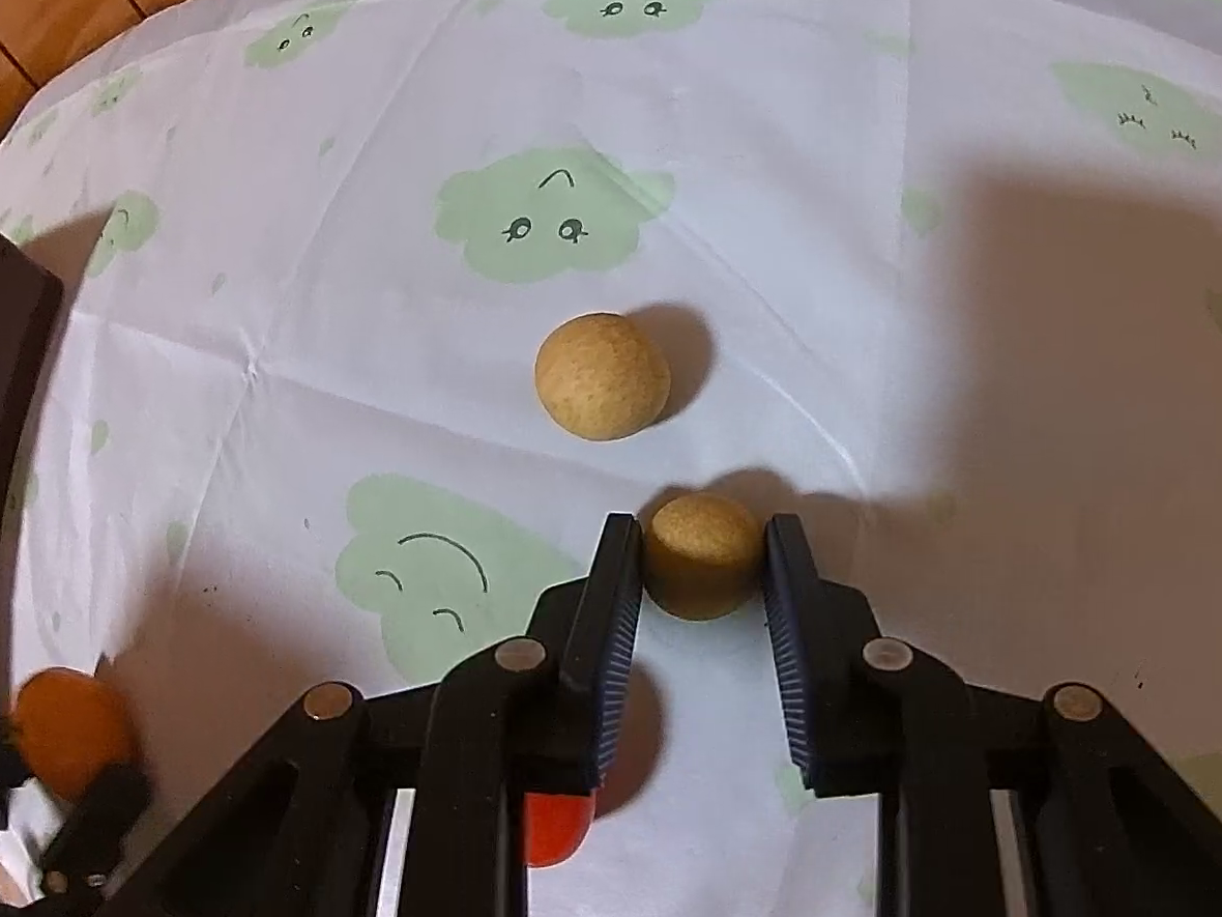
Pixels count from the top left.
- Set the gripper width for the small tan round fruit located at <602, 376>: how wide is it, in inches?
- I'd say 1.0 inches.
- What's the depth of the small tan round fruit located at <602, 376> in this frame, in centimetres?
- Looks like 12.0 centimetres.
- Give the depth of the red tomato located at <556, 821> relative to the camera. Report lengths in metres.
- Maybe 0.088 metres.
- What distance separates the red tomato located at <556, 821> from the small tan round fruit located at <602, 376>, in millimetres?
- I'd say 84 millimetres.
